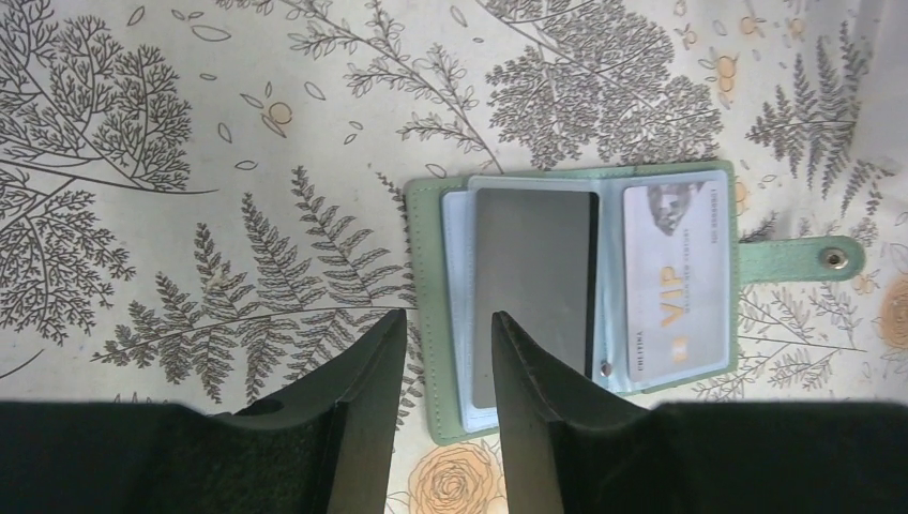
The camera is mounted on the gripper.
Relative to the white VIP card at column 676, row 213, is steering to the left a move away from or toward it? away from
Looking through the camera, which side of the white VIP card at column 676, row 213 does the grey card at column 534, row 224 sit on, right or left? left
